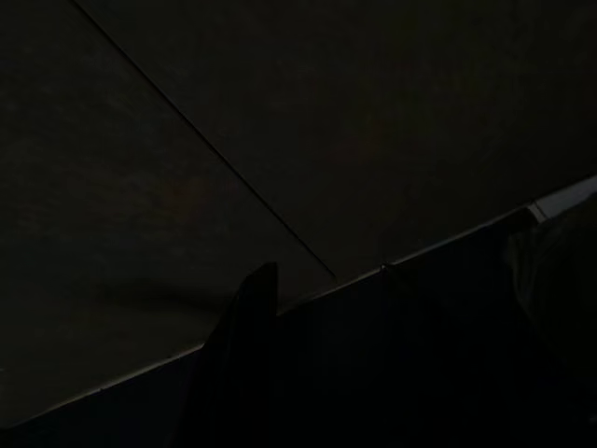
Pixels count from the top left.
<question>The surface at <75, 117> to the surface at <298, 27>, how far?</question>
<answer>165 mm</answer>
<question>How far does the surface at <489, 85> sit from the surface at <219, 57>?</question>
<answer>253 mm</answer>
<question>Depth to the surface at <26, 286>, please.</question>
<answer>409 mm</answer>
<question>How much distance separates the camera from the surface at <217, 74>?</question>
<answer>261 mm</answer>
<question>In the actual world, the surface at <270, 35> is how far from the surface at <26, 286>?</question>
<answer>372 mm</answer>
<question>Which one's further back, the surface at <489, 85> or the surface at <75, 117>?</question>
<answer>the surface at <489, 85></answer>
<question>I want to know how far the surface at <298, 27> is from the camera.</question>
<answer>250 mm</answer>
